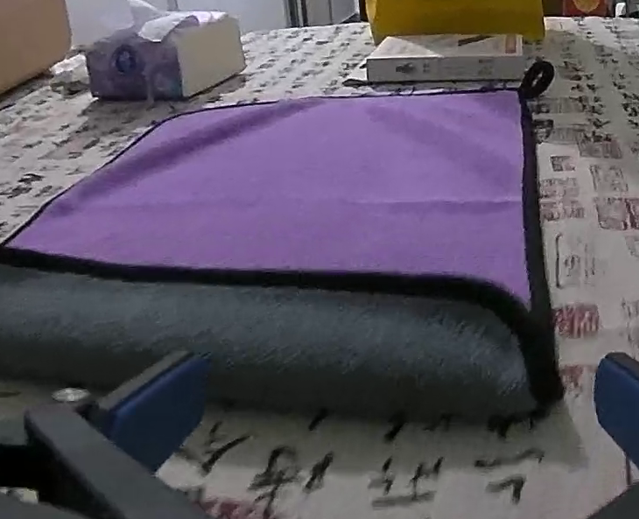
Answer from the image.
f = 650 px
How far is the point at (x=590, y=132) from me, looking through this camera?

0.38 m or so.

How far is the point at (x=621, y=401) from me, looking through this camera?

0.12 m or so.

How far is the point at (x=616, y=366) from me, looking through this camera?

0.12 m or so.

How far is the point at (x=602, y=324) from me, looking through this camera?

0.22 m or so.

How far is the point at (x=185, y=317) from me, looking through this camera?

0.22 m or so.

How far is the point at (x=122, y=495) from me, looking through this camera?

0.07 m or so.

